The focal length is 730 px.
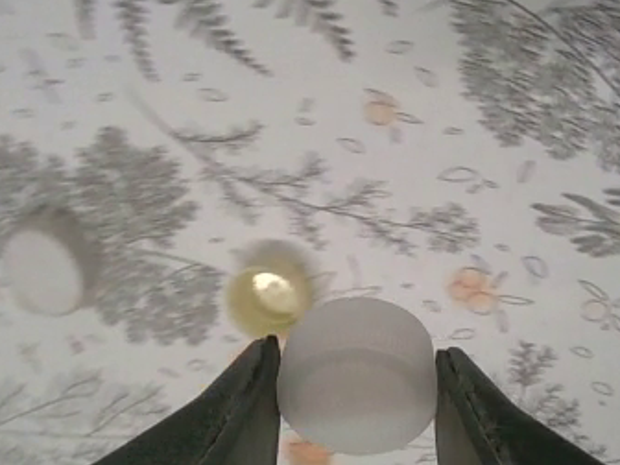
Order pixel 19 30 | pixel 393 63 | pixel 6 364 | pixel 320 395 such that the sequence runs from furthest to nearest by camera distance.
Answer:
pixel 6 364, pixel 19 30, pixel 393 63, pixel 320 395

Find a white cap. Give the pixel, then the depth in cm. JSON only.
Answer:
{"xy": [357, 373], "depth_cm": 13.1}

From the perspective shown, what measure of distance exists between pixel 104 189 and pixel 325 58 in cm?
10.5

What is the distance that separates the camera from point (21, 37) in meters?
0.272

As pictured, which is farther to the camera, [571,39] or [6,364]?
[6,364]

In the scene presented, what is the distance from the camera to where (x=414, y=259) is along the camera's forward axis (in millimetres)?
245

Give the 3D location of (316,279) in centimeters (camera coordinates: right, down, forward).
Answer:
(0.3, 1.7, 26.2)

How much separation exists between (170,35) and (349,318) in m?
0.150

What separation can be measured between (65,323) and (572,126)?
0.734 ft

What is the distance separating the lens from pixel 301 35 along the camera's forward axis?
0.760 feet

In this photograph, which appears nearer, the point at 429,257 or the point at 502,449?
the point at 502,449

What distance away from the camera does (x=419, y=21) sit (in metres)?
0.216

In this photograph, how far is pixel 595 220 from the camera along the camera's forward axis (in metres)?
0.217

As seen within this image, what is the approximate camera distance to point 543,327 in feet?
0.775

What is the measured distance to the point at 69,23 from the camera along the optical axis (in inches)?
10.32

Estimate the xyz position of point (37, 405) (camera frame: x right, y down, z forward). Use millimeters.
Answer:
(-126, 81, 345)

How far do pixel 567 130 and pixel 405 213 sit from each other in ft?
0.192

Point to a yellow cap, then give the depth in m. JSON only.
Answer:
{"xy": [268, 298], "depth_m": 0.269}

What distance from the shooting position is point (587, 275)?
224mm
